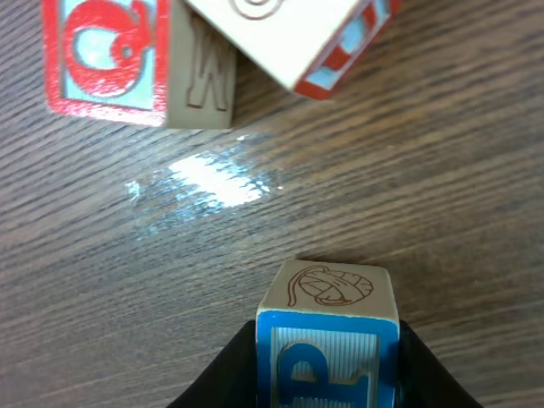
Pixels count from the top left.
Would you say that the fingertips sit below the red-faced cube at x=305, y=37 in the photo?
Yes
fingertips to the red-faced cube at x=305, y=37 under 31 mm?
No
